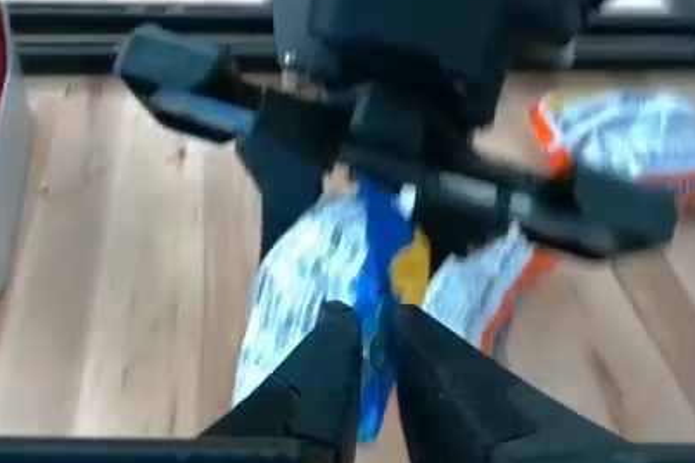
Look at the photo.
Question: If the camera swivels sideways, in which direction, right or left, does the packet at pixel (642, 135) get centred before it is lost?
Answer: right

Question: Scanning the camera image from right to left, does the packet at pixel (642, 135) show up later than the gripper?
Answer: no

